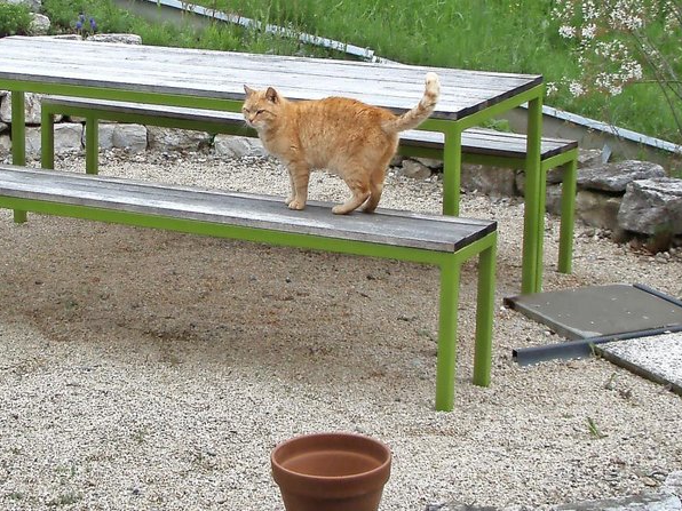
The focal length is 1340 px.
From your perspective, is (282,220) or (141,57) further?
(141,57)

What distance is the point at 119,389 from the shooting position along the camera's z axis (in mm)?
4421

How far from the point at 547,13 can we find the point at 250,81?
434cm

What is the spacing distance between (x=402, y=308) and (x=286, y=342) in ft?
2.01

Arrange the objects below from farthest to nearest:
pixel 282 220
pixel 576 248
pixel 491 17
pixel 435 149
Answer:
pixel 491 17 → pixel 576 248 → pixel 435 149 → pixel 282 220

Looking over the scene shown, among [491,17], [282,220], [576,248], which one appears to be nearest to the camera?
[282,220]

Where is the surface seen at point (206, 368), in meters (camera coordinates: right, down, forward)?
(-0.47, 0.39, 4.65)

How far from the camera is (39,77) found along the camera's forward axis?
16.5ft

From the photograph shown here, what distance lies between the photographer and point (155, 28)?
8.29 meters

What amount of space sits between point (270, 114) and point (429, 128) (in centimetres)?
52

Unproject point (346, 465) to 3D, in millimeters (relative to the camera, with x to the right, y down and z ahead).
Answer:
(11, 495, 3173)

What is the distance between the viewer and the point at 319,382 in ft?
14.9

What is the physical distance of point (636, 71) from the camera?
6163 millimetres

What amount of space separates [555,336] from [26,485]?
2183 mm

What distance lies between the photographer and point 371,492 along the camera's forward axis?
9.86 feet

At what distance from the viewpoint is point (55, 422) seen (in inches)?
163

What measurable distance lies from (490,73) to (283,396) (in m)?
1.59

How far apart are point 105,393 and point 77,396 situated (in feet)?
0.31

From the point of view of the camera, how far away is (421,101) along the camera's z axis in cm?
415

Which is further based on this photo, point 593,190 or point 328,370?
point 593,190

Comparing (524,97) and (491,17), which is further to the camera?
(491,17)

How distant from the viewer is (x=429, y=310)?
17.5ft

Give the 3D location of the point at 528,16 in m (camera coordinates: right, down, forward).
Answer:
(1.21, -1.55, 8.84)
